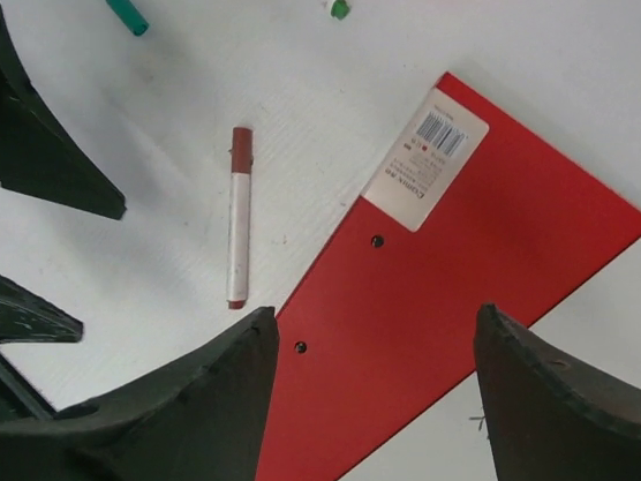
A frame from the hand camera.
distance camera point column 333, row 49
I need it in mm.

I'd estimate 336 millimeters.

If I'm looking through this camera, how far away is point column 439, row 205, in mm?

305 millimeters or so.

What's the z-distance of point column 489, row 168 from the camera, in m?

Its depth is about 0.298 meters.

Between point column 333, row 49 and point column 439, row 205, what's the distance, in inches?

They're about 5.0 inches apart.

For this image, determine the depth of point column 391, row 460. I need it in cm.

Maybe 32.1 centimeters.

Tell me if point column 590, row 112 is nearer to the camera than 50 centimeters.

Yes

